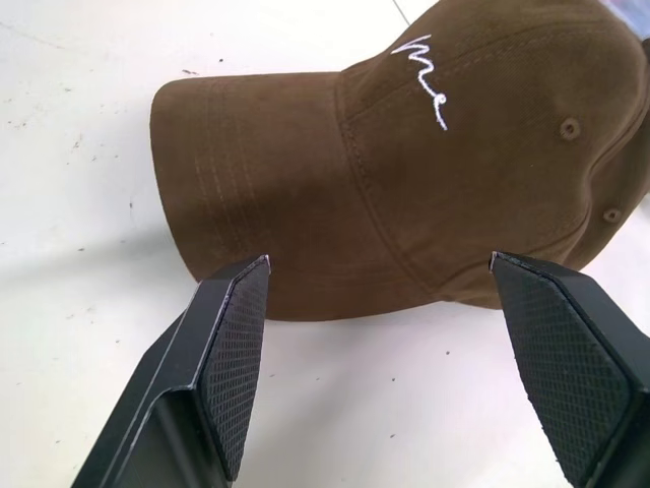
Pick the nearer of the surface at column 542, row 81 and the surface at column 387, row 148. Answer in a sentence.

The surface at column 542, row 81 is in front.

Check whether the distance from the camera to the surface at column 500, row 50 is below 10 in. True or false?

True

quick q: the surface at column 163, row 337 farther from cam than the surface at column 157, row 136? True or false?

False

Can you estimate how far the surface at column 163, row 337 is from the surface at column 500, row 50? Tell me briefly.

Around 5 in.

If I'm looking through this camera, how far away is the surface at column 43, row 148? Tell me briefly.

About 6 in.

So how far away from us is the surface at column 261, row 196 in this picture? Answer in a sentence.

The surface at column 261, row 196 sits about 6 in away.

